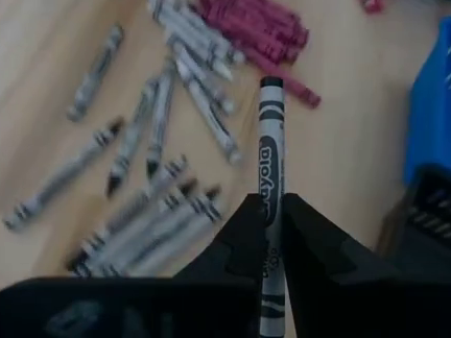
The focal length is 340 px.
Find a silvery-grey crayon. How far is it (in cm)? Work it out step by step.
Location: (28, 209)
Edges: (9, 228), (123, 120)
Apparent span = sqrt((123 - 9)**2 + (228 - 120)**2) = 157 px
Actual span ~ 9.2 cm
Distance from the camera = focal length * actual span / apparent span = 340 * 9.2 / 157 = 19.9 cm
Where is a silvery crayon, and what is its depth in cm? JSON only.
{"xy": [166, 86], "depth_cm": 23.6}
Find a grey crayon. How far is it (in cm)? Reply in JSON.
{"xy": [226, 141], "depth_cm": 22.3}
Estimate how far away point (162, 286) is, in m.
0.034
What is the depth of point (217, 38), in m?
0.257
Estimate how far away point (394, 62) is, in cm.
27.6
